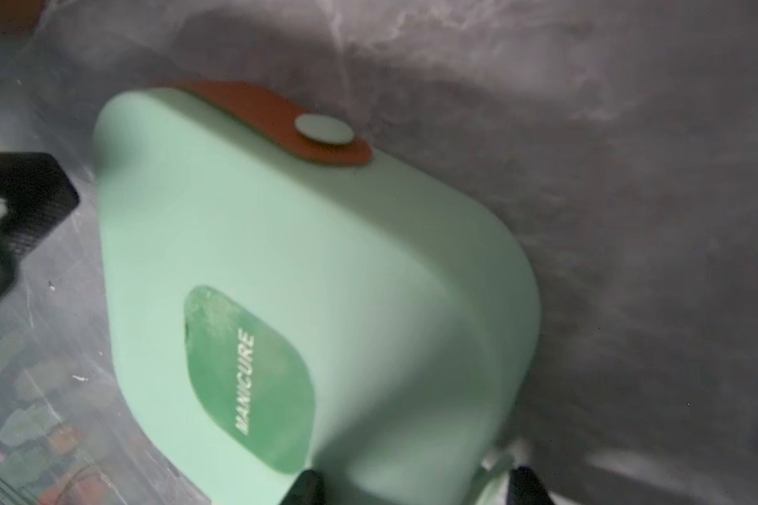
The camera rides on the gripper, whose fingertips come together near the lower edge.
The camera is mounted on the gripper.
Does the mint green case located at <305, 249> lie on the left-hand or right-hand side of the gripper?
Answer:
left
